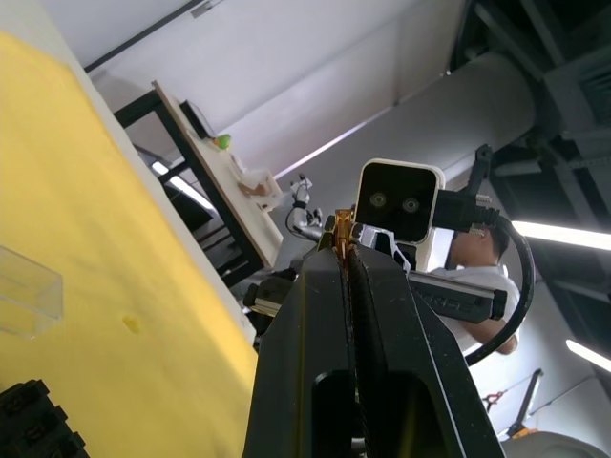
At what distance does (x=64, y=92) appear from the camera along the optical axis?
1.705ft

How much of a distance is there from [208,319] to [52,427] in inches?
13.14

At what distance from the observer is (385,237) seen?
17.7 centimetres

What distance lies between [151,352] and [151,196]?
13.09 inches

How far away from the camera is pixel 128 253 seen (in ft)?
1.28

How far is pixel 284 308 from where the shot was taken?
0.07 m

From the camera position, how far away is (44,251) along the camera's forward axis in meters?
0.27

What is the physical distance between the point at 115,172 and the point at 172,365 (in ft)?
0.99

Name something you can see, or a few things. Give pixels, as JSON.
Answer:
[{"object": "clear cover", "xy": [30, 303]}]

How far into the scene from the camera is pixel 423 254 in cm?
21.5

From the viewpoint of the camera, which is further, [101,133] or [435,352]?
[101,133]

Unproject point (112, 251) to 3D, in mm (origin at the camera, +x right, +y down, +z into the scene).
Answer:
(-187, 21, 362)

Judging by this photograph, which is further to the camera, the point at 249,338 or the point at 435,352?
the point at 249,338

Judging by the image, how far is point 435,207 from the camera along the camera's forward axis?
21.0 centimetres

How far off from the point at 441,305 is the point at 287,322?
0.13 m

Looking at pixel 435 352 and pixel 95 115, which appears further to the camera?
pixel 95 115

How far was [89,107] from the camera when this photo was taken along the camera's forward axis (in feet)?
1.88

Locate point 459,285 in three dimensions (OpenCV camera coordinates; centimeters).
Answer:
(7.4, 2.7, 18.1)
